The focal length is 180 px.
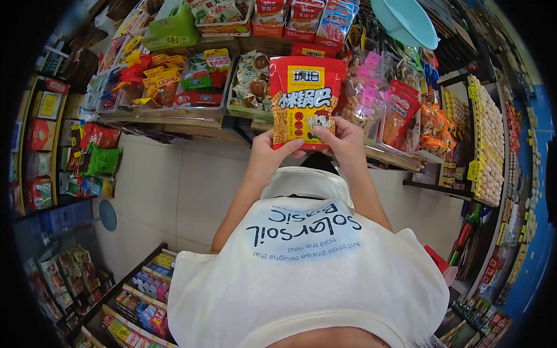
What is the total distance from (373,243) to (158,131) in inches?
44.89

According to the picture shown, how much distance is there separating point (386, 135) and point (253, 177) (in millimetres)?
469

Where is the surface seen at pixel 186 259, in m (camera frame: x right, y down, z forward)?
(-0.179, 0.162, 0.285)

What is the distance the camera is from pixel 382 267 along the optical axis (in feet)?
0.583

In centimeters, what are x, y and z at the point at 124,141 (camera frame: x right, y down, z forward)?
(-166.0, -36.9, 137.4)

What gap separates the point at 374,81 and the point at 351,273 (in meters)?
0.468

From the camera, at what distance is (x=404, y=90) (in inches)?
16.09

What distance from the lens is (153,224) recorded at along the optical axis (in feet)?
4.804

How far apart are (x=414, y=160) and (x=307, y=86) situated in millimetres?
613

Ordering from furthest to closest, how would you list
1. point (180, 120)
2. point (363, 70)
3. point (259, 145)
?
point (180, 120) > point (363, 70) > point (259, 145)

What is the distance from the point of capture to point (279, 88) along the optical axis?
0.272 metres

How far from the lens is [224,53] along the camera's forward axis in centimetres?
41.0

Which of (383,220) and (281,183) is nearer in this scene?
(383,220)

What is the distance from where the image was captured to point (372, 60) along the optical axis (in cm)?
37.0

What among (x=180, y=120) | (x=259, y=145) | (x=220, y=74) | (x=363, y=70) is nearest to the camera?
(x=259, y=145)

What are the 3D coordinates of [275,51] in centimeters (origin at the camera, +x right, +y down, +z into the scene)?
(-1.1, -36.0, 43.8)

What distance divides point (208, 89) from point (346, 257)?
1.660 ft

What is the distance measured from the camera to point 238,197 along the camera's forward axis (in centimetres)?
34.7

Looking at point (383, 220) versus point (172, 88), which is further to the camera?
point (172, 88)

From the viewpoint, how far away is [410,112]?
43.0 cm

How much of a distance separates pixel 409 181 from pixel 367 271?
1733mm

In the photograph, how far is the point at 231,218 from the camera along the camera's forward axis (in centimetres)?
35.9

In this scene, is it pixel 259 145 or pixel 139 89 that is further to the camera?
pixel 139 89
